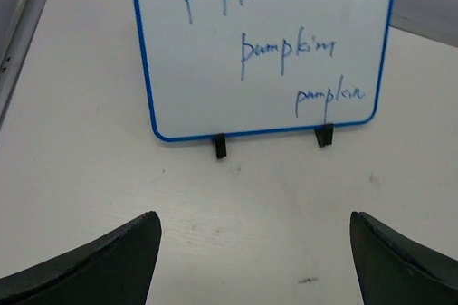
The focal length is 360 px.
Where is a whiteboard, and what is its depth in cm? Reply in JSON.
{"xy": [256, 44], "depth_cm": 40.6}
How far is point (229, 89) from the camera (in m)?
0.42
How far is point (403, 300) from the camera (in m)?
0.09
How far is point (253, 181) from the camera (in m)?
0.47
